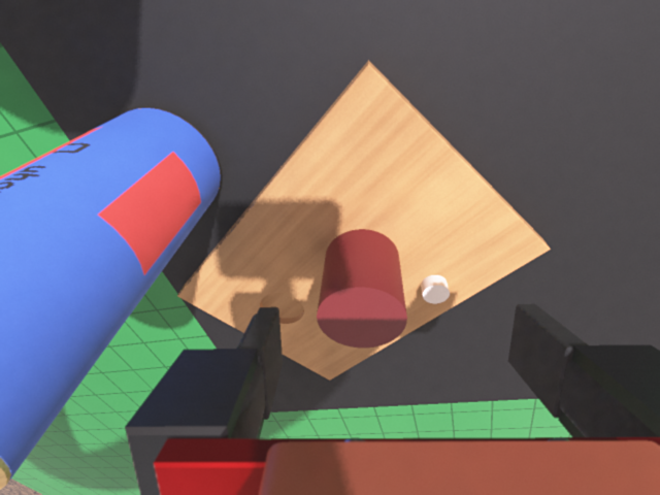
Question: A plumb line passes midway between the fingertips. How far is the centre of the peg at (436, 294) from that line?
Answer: 4.7cm.

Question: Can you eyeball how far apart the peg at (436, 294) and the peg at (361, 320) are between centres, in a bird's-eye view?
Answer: 4.3cm.

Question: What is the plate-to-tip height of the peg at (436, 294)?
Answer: 0.8cm.

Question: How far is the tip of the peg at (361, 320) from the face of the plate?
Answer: 4.2cm.

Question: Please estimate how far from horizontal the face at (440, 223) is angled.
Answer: 0°.

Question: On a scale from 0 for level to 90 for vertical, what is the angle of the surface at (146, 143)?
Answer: 90°.

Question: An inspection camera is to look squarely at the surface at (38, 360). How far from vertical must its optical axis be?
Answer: 90°.

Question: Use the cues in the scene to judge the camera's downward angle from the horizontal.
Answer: 53°.

